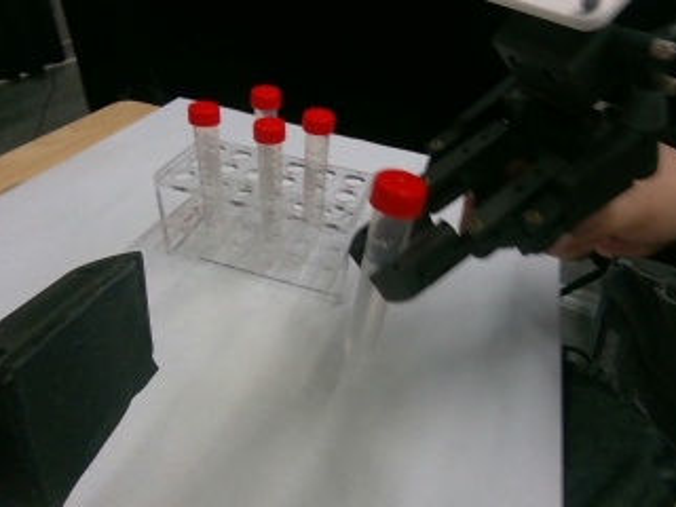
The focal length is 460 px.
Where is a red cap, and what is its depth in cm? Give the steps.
Pixel: (400, 186)
Opposite edges: (375, 188), (426, 200)
Size in the image = sqrt((426 - 375)^2 + (200 - 188)^2) = 52 px
Actual size: about 2.0 cm
Depth = focal length * actual size / size in the image = 460 * 2.0 / 52 = 17.7 cm
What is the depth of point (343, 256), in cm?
33.0
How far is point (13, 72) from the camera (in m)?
2.098
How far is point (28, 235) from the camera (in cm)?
38.5
